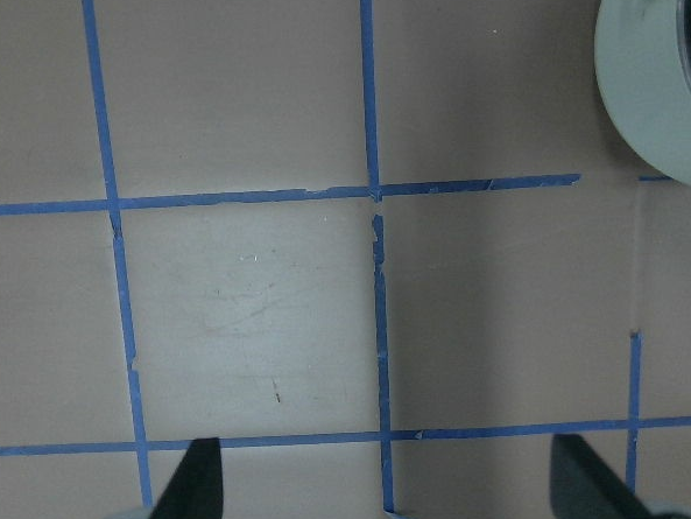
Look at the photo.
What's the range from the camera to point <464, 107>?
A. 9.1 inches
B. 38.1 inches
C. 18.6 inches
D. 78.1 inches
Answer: C. 18.6 inches
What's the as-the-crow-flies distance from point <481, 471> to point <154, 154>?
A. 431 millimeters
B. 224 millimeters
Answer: A. 431 millimeters
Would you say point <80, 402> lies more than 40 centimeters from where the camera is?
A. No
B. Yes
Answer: B. Yes
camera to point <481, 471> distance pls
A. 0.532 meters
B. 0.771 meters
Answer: A. 0.532 meters
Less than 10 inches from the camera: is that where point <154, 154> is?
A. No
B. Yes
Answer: A. No
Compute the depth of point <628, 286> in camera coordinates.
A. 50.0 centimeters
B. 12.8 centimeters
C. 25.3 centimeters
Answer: A. 50.0 centimeters
